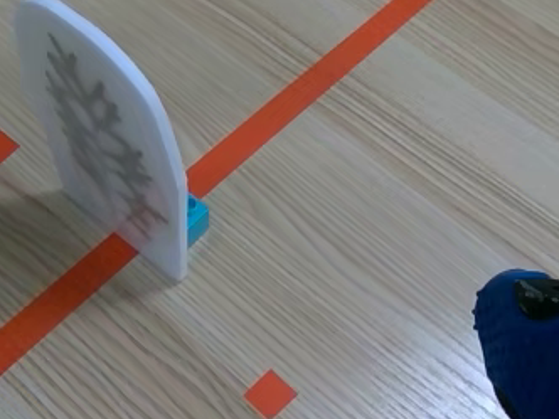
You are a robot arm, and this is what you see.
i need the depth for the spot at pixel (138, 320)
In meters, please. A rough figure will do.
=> 0.34 m
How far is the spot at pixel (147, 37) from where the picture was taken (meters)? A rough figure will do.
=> 0.44 m
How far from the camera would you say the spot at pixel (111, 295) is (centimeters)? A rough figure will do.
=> 35 cm
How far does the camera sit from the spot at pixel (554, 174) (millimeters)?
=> 407 mm
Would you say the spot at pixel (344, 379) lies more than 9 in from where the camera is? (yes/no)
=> yes
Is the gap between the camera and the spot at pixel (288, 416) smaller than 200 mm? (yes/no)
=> no
